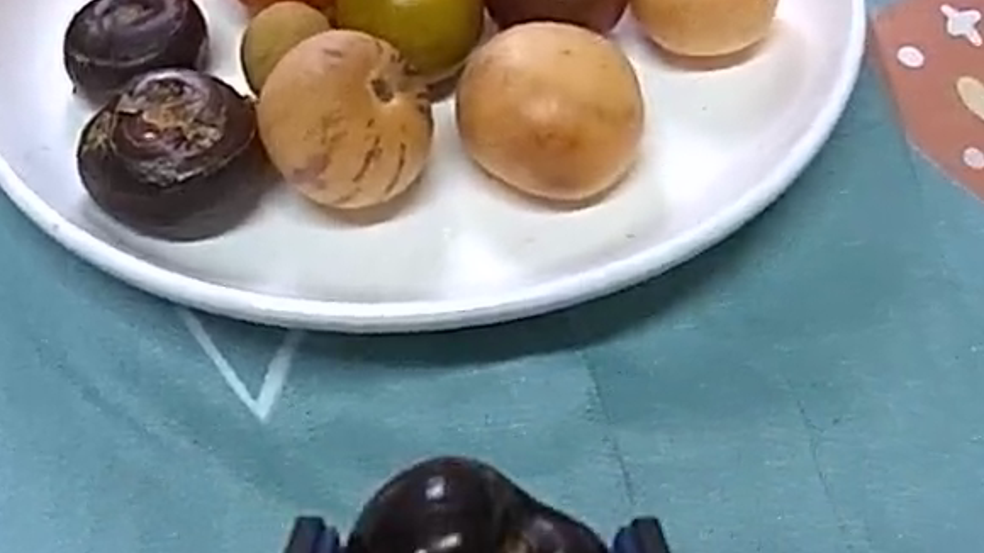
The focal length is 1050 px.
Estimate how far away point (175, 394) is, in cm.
23.4
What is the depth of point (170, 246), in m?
0.241
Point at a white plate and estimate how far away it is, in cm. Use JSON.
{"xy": [467, 255], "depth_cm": 24.7}
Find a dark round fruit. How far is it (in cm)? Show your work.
Location: (165, 155)
Edge pixels: (128, 224), (223, 82)
Size in pixels = √((223 − 128)² + (224 − 82)²) = 171 px
True size ≈ 4.1 cm
Distance from the camera = focal length × true size ÷ size in pixels = 1050 × 4.1 ÷ 171 = 25.2 cm
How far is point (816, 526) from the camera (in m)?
0.218
